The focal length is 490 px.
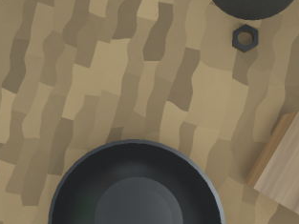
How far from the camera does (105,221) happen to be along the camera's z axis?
0.410m

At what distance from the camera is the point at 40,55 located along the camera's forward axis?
1.398 ft

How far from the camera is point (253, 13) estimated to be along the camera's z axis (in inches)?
15.45

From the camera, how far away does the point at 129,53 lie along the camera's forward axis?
421 millimetres

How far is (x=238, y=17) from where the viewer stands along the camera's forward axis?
0.414m

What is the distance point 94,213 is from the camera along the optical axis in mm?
410

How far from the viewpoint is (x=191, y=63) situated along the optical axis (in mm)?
417

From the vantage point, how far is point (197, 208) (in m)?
0.396
